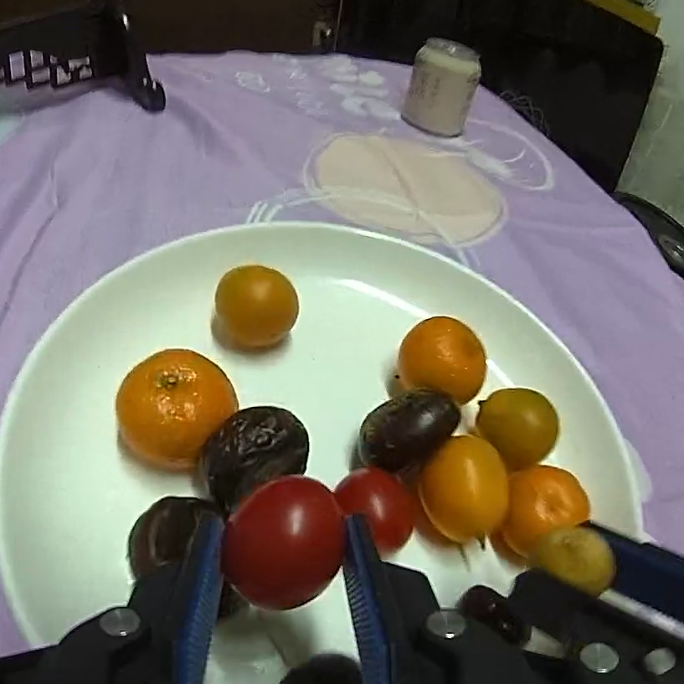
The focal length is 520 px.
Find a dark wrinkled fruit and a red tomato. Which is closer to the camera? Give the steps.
Dark wrinkled fruit: at (254, 447), depth ≈ 16.4 cm
Red tomato: at (282, 549), depth ≈ 10.9 cm
Comparison: 10.9 < 16.4
Answer: red tomato
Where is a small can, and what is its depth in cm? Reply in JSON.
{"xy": [445, 77], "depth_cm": 39.4}
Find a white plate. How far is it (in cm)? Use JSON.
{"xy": [69, 496], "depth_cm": 17.3}
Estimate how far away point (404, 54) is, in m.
0.948
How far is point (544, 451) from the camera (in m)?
0.194
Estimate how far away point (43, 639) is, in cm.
12.5
